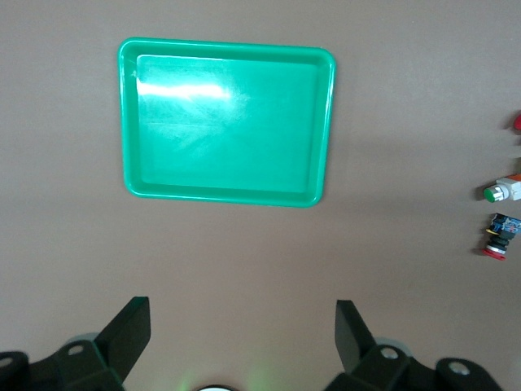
Are my fingertips within 80 centimetres of the green tray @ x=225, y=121?
Answer:
Yes
